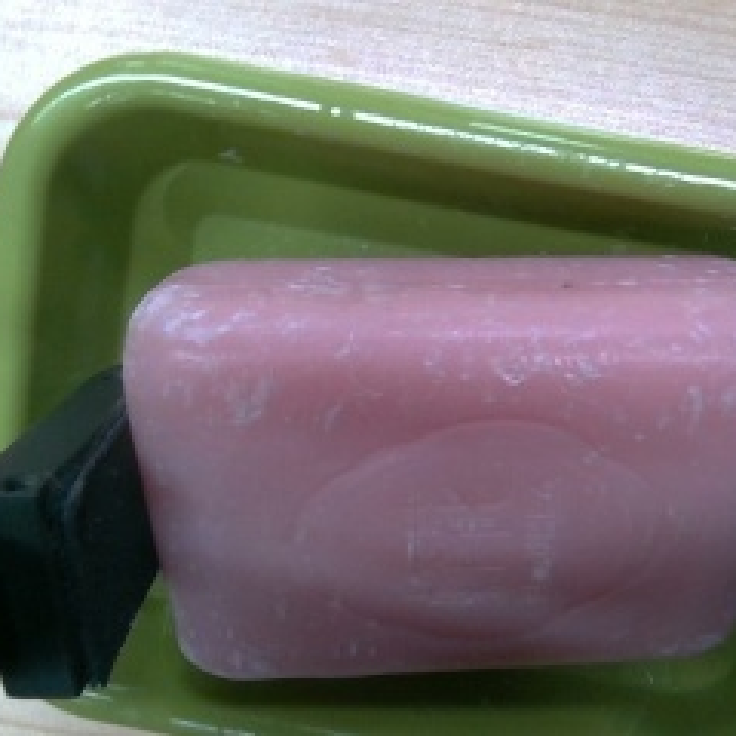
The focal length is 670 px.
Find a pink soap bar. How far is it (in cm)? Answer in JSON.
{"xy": [467, 446], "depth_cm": 6.9}
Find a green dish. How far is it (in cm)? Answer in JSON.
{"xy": [188, 161], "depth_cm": 10.0}
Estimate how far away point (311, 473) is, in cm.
7.1
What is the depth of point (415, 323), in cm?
6.6
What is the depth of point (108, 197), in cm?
9.3
